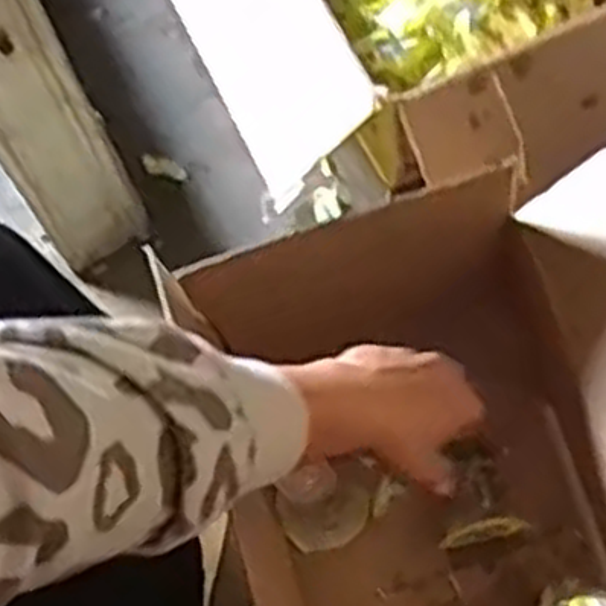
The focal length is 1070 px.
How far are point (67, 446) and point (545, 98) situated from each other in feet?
1.939

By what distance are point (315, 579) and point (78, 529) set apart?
0.468m

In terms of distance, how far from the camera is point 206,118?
98.8cm

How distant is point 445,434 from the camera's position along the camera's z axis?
56.0 cm

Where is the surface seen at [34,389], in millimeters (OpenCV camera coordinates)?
(-88, 29, 368)

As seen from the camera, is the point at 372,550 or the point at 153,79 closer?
the point at 372,550

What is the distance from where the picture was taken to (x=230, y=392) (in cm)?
43.2

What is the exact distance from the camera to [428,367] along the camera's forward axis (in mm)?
565

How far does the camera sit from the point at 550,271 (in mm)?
751

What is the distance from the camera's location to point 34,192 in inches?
32.96

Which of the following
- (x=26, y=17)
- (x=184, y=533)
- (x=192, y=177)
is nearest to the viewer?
(x=184, y=533)

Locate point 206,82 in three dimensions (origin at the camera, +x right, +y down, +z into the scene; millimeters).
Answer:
(-82, -191, 997)

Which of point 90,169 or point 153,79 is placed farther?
point 153,79

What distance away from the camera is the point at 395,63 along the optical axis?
0.877 m

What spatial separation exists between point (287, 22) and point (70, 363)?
2.392ft

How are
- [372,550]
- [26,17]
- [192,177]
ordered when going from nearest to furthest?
[26,17] → [372,550] → [192,177]

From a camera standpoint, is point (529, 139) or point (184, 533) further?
point (529, 139)

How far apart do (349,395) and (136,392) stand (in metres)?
0.121

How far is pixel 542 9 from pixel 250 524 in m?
0.479

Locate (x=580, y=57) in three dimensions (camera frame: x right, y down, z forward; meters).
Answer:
(0.216, -0.190, 0.837)

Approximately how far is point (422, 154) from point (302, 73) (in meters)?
0.266

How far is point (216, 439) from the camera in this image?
41.4 centimetres

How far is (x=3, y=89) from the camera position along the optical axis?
0.735m
